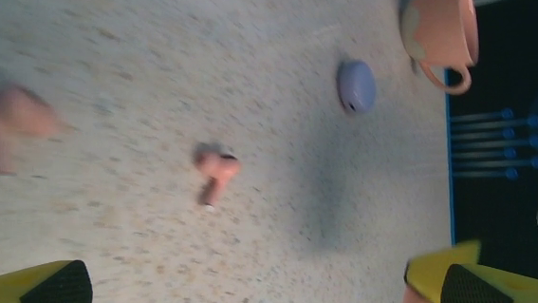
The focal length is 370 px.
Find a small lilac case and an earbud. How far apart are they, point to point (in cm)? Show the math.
Small lilac case: at (356, 86), depth ~ 32.6 cm
Earbud: at (214, 168), depth ~ 19.5 cm
Difference in the image plane ~ 12.6 cm
Depth difference = 32.6 - 19.5 = 13.1 cm
Straight-line distance = sqrt(difference in the image plane**2 + depth difference**2) = sqrt(12.6**2 + 13.1**2) = 18.2 cm
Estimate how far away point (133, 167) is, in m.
0.168
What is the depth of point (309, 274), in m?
0.277
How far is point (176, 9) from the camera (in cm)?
19.5
